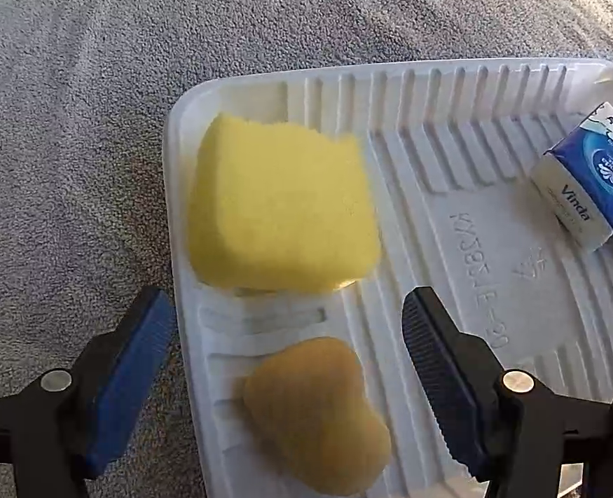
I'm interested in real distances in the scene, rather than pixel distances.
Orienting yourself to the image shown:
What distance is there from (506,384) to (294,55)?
0.200 meters

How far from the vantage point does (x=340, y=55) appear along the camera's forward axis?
0.729ft

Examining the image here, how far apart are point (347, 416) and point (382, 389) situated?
0.130 ft

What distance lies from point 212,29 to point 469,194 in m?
0.169

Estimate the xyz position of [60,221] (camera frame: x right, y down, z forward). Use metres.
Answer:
(-0.111, -0.009, 0.173)

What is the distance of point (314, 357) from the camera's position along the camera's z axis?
0.129 m

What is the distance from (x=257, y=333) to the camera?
0.165 meters

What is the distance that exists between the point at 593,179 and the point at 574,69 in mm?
80

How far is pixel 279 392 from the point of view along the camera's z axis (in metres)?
0.126

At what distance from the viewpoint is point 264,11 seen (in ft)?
0.757

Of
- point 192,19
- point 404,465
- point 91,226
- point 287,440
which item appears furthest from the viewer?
point 192,19

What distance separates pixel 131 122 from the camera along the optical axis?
0.195m

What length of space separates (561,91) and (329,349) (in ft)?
0.669

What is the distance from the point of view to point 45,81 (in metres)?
0.201

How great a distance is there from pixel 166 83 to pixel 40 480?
0.199 metres

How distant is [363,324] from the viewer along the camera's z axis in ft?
0.562

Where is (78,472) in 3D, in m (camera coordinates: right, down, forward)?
(-0.038, 0.040, 0.060)

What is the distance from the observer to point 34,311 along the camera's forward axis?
0.159 m

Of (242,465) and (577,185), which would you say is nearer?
(242,465)

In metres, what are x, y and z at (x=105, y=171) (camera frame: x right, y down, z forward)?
(-0.094, -0.034, 0.185)

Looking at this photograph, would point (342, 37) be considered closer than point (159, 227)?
No

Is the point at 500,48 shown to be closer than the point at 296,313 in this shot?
No

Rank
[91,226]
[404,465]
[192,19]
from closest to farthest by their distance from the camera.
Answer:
1. [404,465]
2. [91,226]
3. [192,19]
